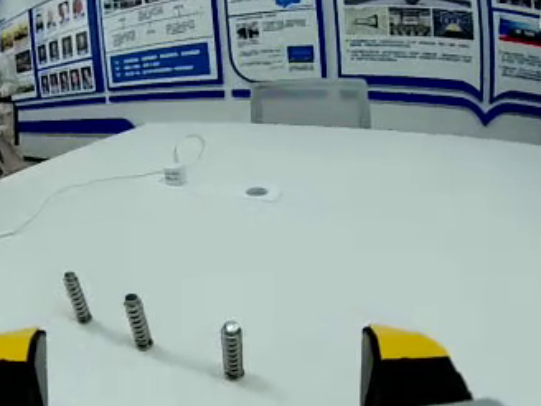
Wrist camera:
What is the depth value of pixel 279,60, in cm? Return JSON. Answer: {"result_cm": 218.5}
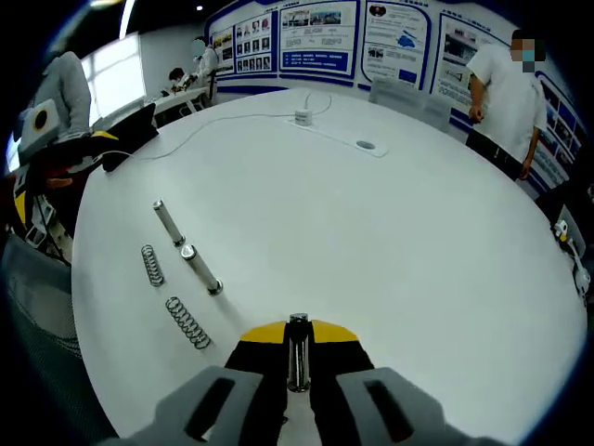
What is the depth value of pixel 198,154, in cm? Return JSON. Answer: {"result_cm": 33.7}
